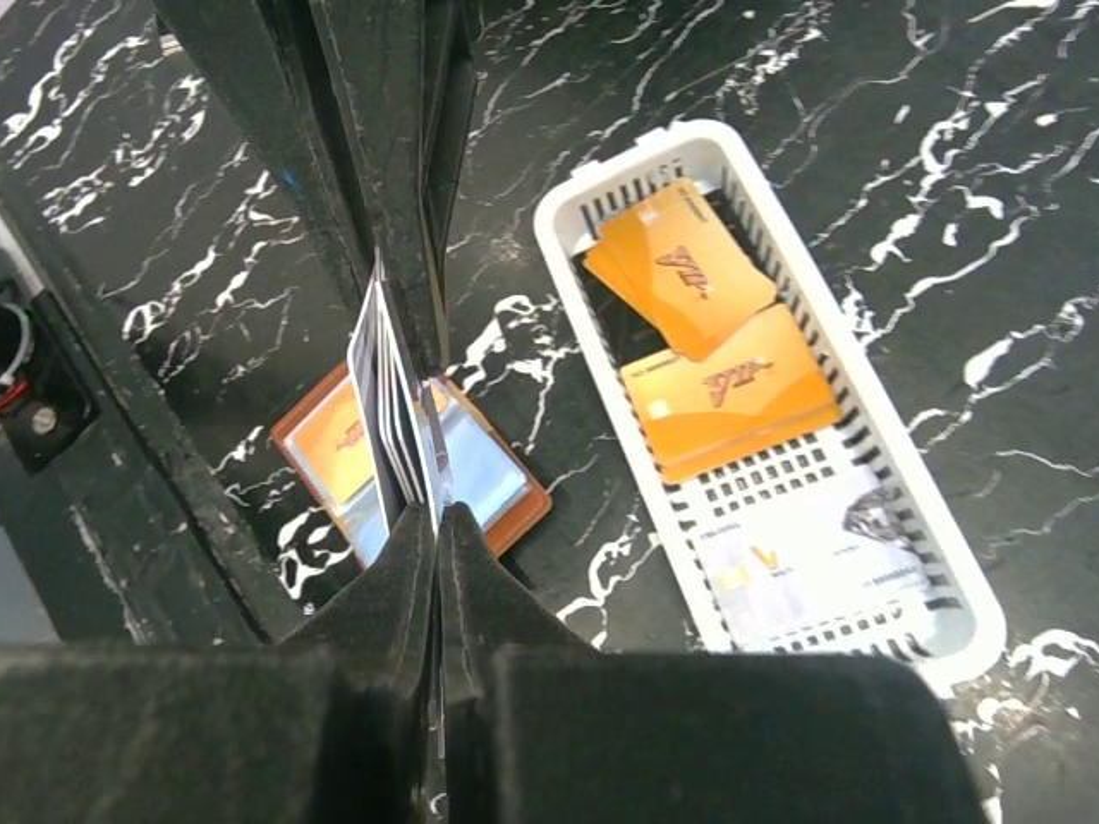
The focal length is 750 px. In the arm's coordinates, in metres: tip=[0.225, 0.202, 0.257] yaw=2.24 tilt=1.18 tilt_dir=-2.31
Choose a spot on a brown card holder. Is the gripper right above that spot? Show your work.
Brown card holder: at (534, 502)
Spot straight below the gripper: (612, 581)
Offset right in the image ≈ -0.031 m
Offset up in the image ≈ 0.038 m
Image right, in the arm's axes = (cos(yaw), sin(yaw)) = (cos(2.24), sin(2.24)) = (-0.620, 0.784)
Image up, in the arm's axes = (-sin(yaw), cos(yaw)) = (-0.784, -0.620)
Move = offset right · image right + offset up · image up = -0.031 · (-0.620, 0.784) + 0.038 · (-0.784, -0.620) = (-0.011, -0.048) m
New position = tip + move = (0.225, 0.202) + (-0.011, -0.048) = (0.214, 0.154) m
Distance to move = √((-0.011)² + (-0.048)²) = 0.049 m
Lined up (within 0.02 m)? 0.049 ≥ 0.02, so no
